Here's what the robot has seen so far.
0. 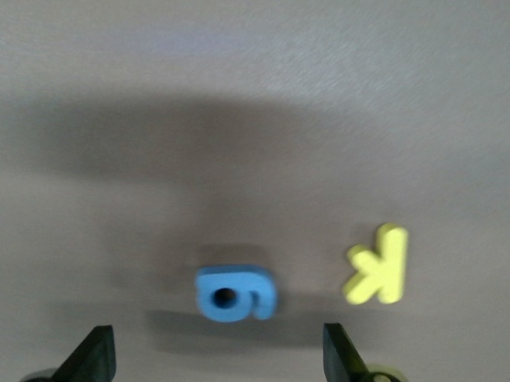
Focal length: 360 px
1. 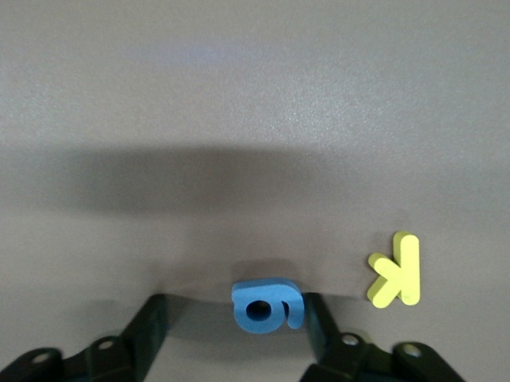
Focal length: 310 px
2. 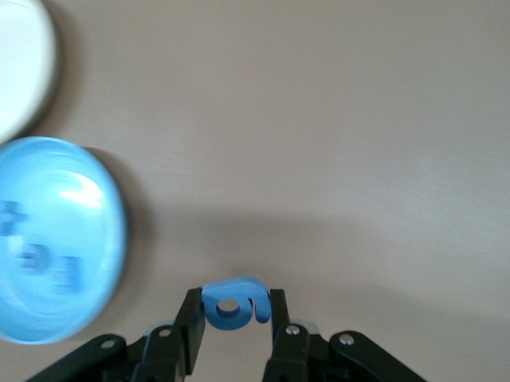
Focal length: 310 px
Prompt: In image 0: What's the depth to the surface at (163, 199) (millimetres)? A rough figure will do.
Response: 143 mm.

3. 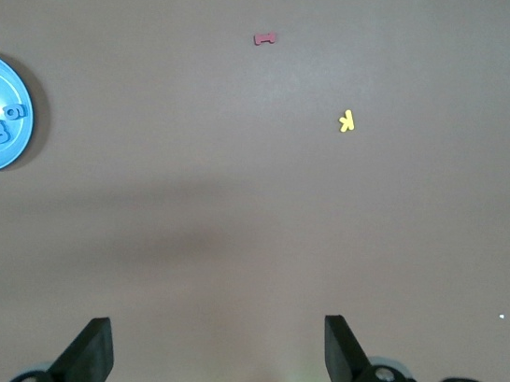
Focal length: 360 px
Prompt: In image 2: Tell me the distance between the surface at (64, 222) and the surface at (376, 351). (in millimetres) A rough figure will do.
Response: 299 mm.

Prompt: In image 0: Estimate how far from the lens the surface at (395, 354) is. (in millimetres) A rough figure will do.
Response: 161 mm.

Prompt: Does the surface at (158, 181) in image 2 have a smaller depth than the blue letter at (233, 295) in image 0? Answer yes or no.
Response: No.

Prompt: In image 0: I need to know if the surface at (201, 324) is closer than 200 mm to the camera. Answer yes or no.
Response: Yes.

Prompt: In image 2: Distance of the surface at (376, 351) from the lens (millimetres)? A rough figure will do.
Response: 102 mm.

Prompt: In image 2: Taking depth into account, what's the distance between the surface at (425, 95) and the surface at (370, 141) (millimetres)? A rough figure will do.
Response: 54 mm.

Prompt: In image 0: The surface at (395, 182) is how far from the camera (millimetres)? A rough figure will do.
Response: 143 mm.

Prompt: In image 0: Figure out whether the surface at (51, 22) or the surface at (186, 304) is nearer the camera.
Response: The surface at (51, 22).

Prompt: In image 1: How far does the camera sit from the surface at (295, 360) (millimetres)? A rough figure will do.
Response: 148 mm.

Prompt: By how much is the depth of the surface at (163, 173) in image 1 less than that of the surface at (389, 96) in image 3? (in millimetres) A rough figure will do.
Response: 465 mm.

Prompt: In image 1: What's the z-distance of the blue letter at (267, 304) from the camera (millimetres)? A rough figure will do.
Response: 143 mm.

